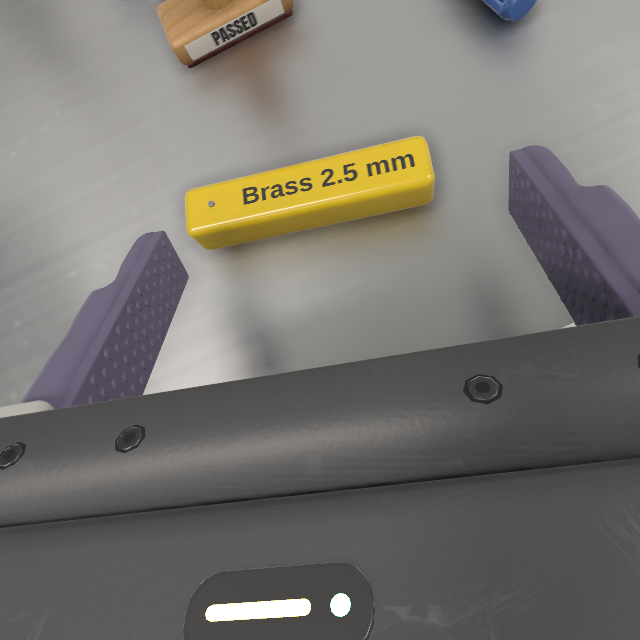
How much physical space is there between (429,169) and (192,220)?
94 millimetres

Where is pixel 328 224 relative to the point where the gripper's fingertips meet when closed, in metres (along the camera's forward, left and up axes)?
(0.041, 0.000, 0.007)

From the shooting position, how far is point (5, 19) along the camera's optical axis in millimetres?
269

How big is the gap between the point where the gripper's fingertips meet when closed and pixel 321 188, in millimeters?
33

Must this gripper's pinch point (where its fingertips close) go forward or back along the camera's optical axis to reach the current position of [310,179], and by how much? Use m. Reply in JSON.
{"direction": "forward", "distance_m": 0.029}

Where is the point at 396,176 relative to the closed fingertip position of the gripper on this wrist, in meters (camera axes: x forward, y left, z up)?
(0.022, -0.024, 0.021)

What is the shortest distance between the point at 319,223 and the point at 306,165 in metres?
0.02

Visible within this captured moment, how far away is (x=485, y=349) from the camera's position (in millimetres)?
64

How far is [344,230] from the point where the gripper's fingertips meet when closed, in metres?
0.04

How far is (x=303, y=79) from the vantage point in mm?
215

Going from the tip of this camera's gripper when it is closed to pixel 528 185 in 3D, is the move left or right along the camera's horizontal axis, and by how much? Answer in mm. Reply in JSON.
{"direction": "right", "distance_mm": 51}

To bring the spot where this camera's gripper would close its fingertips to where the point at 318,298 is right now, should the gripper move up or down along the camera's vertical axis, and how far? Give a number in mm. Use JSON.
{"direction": "down", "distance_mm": 24}

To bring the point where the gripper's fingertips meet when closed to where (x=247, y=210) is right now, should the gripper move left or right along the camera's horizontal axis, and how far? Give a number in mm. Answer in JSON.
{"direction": "left", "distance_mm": 32}

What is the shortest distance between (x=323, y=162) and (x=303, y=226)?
26mm

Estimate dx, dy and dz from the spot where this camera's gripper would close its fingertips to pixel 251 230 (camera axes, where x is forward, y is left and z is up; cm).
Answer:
(3.7, 3.2, 0.4)

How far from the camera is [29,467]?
2.71 inches

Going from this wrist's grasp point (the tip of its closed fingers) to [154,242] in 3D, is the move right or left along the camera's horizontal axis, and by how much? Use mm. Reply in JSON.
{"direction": "left", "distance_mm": 57}

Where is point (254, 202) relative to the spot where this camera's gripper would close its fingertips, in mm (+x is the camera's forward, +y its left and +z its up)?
(32, 30, 14)

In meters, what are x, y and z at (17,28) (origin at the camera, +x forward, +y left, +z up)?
(0.265, 0.174, 0.168)

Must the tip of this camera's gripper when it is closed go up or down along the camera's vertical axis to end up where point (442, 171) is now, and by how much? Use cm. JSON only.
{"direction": "up", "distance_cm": 2.9}
